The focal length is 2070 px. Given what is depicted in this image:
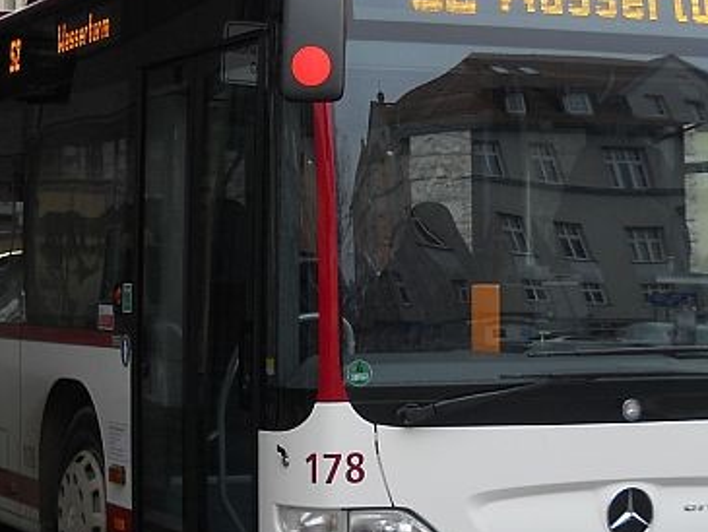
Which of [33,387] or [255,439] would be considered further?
[33,387]

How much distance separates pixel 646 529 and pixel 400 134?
178 cm

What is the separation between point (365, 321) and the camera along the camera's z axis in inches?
298

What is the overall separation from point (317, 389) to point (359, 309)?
13.0 inches

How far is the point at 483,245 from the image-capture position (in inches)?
303

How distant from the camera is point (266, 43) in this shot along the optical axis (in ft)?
25.8

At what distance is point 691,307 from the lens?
26.3ft

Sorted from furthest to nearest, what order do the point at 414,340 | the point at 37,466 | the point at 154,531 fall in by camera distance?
the point at 37,466 > the point at 154,531 > the point at 414,340

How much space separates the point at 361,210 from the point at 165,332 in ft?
5.18

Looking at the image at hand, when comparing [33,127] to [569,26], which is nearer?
[569,26]

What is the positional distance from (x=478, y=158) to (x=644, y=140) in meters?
0.73

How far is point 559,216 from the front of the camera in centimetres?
778

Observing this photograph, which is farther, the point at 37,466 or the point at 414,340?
the point at 37,466

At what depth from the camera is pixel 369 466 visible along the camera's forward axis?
7.53 meters

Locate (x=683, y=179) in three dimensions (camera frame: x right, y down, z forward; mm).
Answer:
(1283, -335, 7999)

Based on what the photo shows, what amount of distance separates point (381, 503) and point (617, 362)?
42.7 inches

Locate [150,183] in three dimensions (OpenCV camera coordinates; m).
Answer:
(-0.90, -0.36, 9.17)

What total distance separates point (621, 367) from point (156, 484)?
2.24 m

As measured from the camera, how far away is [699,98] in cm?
814

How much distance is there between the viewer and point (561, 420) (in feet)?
25.4

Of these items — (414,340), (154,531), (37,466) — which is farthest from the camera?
(37,466)

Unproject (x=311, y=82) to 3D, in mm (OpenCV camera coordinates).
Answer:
(-151, -648, 7308)

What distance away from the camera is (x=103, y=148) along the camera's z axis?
9813 millimetres
